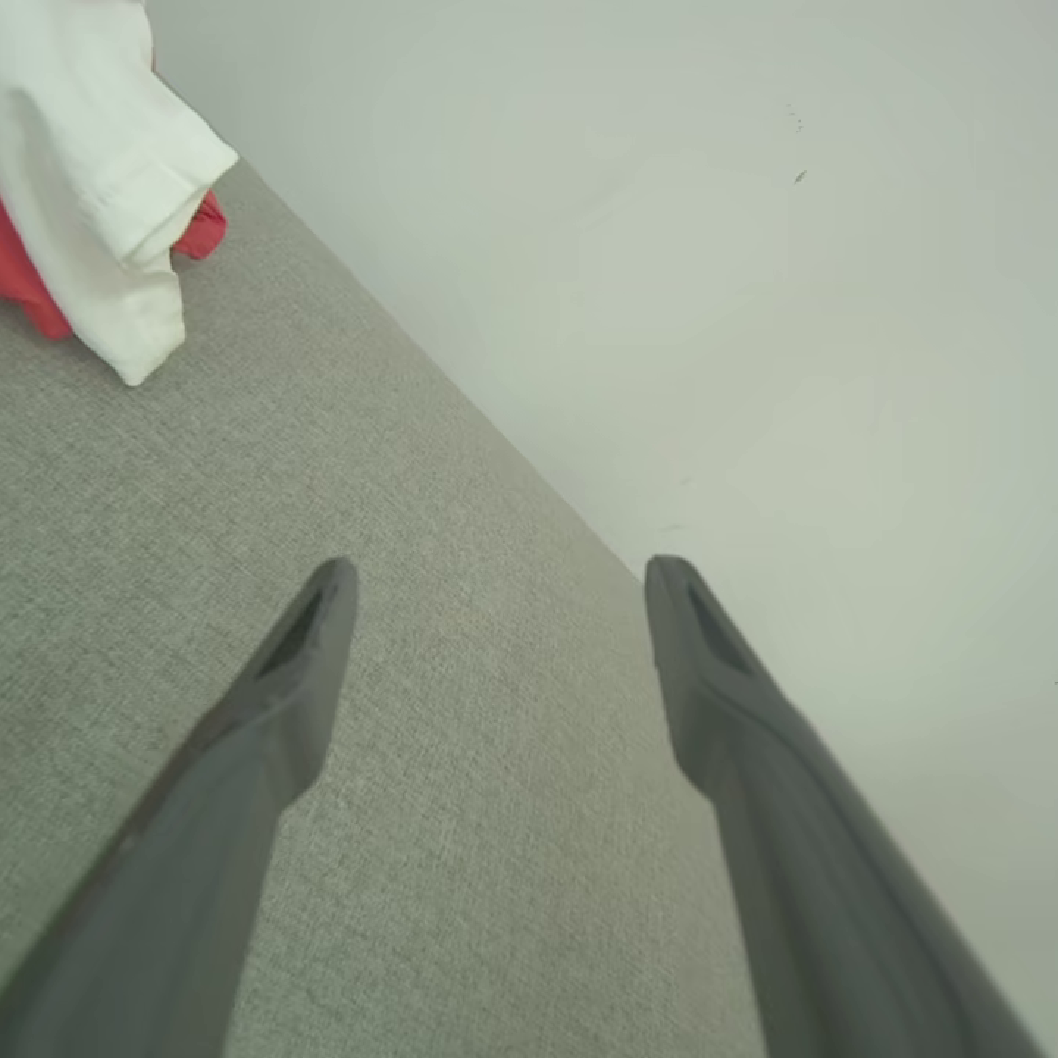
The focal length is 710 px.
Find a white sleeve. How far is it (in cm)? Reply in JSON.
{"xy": [102, 156], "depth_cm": 17.6}
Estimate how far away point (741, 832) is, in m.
0.073
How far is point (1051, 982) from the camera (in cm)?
97.0
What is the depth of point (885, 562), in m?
0.665
